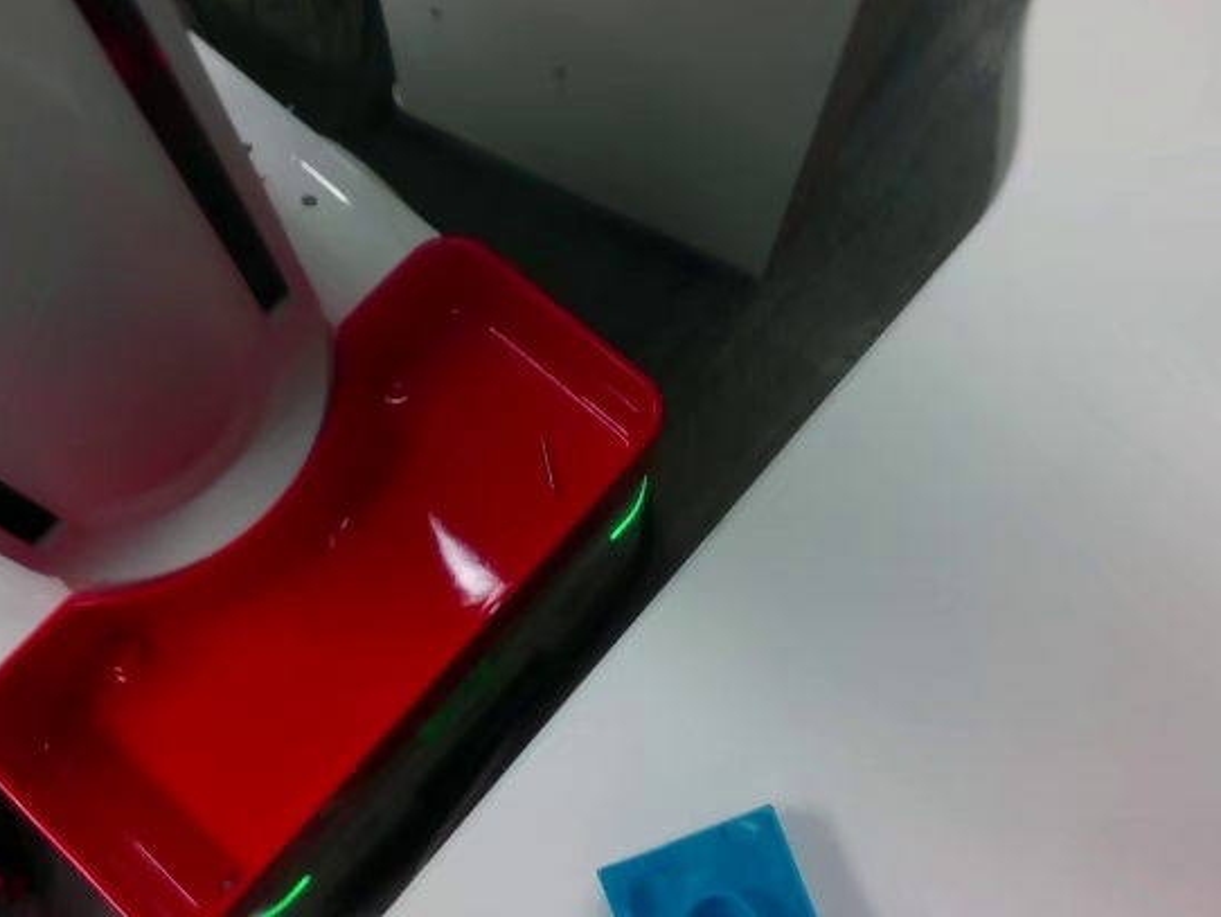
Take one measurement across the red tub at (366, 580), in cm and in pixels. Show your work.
Physical size: about 35.8 cm
Edges: (59, 846), (575, 323)
Apparent size = sqrt((575 - 59)^2 + (846 - 323)^2) = 735 px
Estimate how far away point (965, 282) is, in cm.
26.6
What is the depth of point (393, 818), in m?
0.800
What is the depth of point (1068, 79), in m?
0.279
